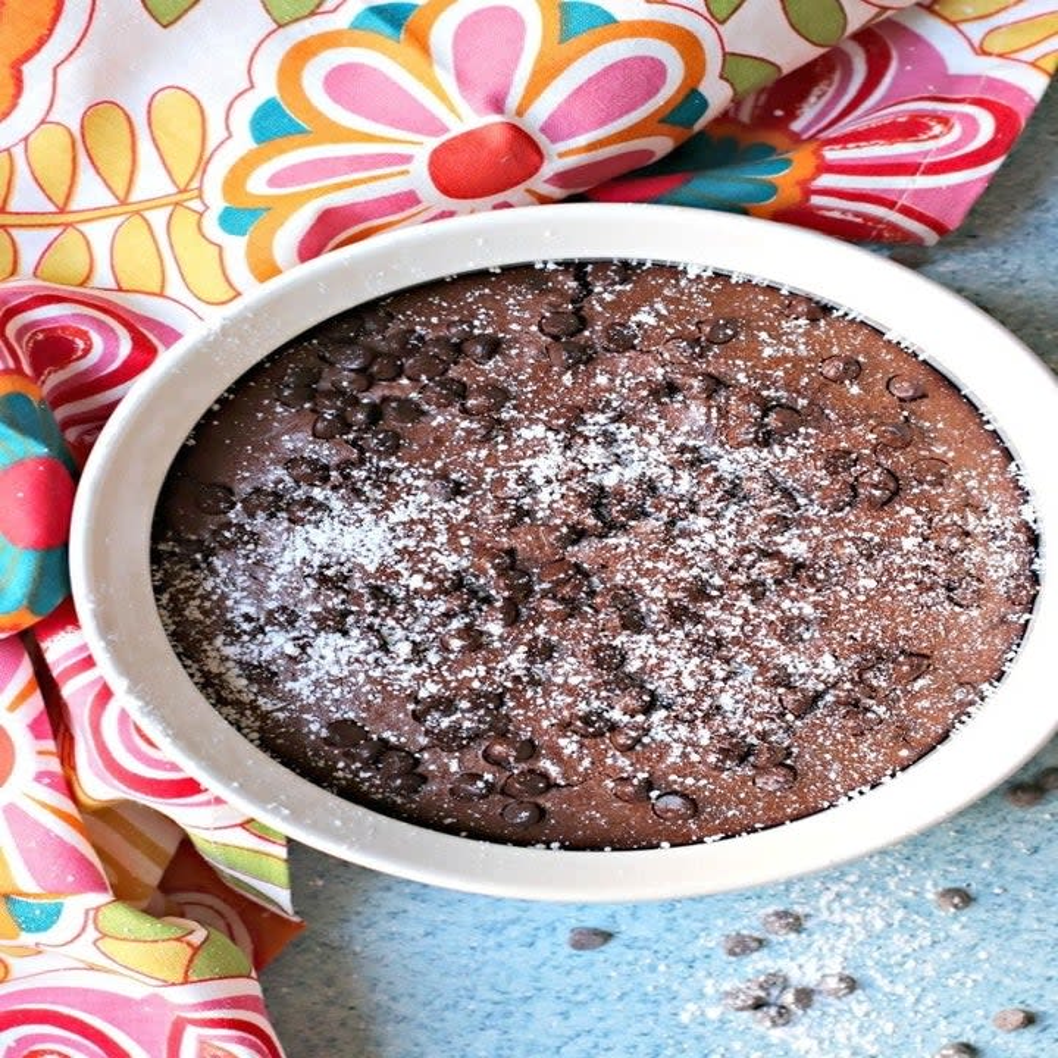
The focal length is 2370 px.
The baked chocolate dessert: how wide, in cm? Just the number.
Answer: 14.4
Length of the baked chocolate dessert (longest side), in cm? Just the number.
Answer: 22.0
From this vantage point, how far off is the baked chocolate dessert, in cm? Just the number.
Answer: 59.7
